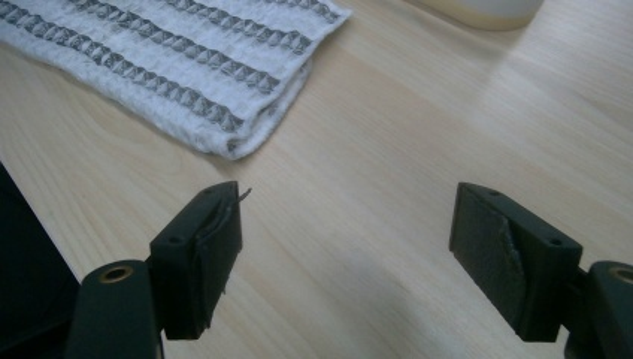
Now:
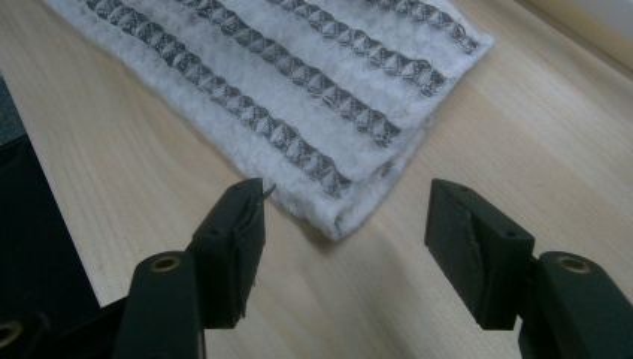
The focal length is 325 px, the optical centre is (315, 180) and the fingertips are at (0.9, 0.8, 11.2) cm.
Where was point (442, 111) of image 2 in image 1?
[316, 66]
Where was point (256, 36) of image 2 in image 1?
[168, 35]
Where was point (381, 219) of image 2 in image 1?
[272, 146]
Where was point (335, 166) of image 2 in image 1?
[230, 112]
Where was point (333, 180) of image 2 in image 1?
[230, 122]
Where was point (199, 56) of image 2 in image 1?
[122, 54]
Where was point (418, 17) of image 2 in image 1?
[292, 3]
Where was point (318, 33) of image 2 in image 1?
[218, 26]
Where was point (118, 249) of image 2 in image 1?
[65, 199]
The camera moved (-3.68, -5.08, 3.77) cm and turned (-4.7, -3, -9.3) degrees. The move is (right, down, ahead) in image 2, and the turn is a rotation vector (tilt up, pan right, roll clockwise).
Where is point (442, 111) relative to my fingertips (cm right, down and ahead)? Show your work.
In image 1: (316, 66)
Lens distortion: small
Corrected for the turn = (316, 66) rotated by (4.7, 3, 9.3) degrees = (355, 38)
Disparity in x = 355 − 442 = -87 px
Pixels from centre = 355 − 315 = 40 px
Depth = (focal length × move right − pixels from centre × move ahead) ÷ disparity = (325 × (-3.68) − 40 × 3.77) ÷ (-87) = (-1196 − 150.8) ÷ (-87) = -1346.8 ÷ (-87) = 15.5 cm
Right of the camera = (x − centre x) × depth ÷ focal length = (442 − 315) × 15.5 ÷ 325 = 6.1 cm
Down from the camera = (y − centre y) × depth ÷ focal length = (111 − 180) × 15.5 ÷ 325 = -3.3 cm
From the fingertips = (right, down, depth) − fingertips = (6.1, -3.3, 15.5) − (0.9, 0.8, 11.2) = (5.2, -4.1, 4.3) cm
Is that point where the fingertips would close? no
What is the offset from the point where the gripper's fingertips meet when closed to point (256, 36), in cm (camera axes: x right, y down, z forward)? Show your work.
In image 1: (168, 35)
Lens distortion: small
Corrected for the turn = (168, 35) rotated by (4.7, 3, 9.3) degrees = (210, -16)
Disparity in y = -16 − 36 = -52 px
Pixels from centre = -16 − 180 = -196 px
Depth = (focal length × move down − pixels from centre × move ahead) ÷ disparity = (325 × (-5.08) − (-196) × 3.77) ÷ (-52) = (-1651 − (-738.92)) ÷ (-52) = -912.08 ÷ (-52) = 17.5 cm
Right of the camera = (x − centre x) × depth ÷ focal length = (256 − 315) × 17.5 ÷ 325 = -3.2 cm
Down from the camera = (y − centre y) × depth ÷ focal length = (36 − 180) × 17.5 ÷ 325 = -7.8 cm
From the fingertips = (right, down, depth) − fingertips = (-3.2, -7.8, 17.5) − (0.9, 0.8, 11.2) = (-4.1, -8.6, 6.3) cm
Is that point where the fingertips would close? no
